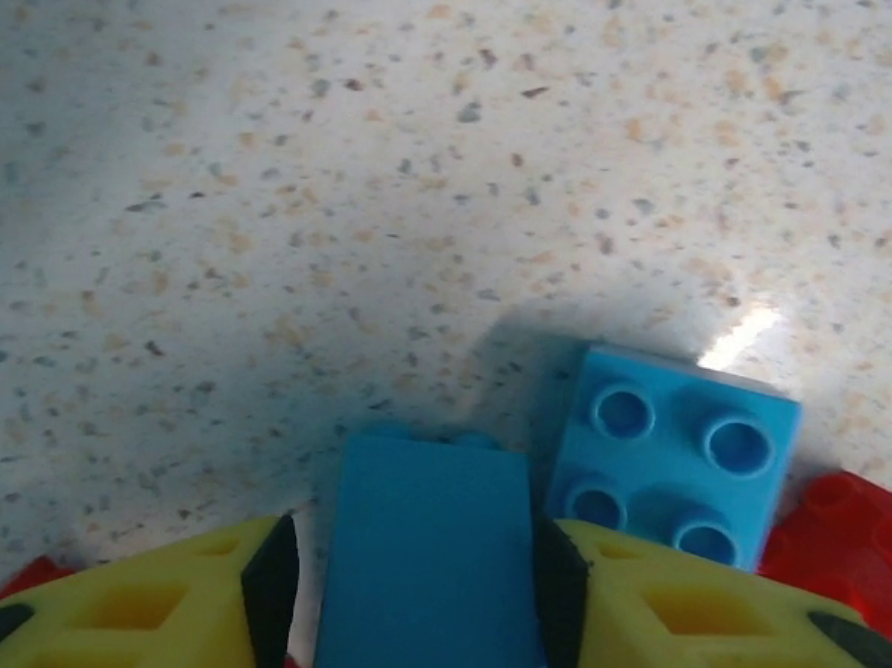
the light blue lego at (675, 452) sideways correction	Right: 4.3 cm
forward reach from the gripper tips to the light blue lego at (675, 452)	1.0 cm
